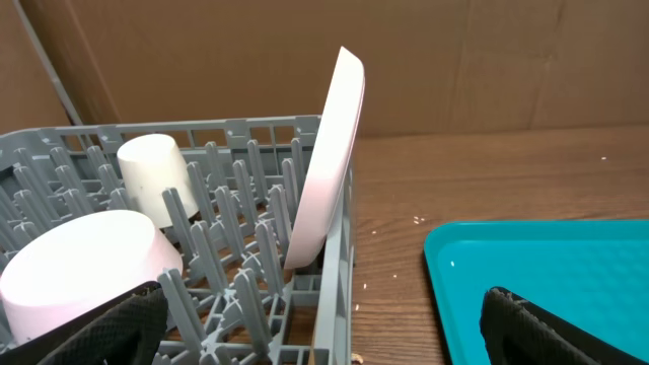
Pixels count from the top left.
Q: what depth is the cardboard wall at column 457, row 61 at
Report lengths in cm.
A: 53.7 cm.
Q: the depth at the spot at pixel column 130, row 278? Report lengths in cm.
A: 22.5 cm.
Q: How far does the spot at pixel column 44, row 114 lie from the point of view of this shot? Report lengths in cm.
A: 57.3 cm.
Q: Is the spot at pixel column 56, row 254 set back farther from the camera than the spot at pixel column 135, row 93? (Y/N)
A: N.
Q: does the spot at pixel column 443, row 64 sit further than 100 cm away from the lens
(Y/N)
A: N.
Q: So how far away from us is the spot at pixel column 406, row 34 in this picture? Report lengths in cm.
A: 52.0 cm.
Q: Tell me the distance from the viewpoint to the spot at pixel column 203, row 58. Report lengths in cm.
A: 55.9 cm.
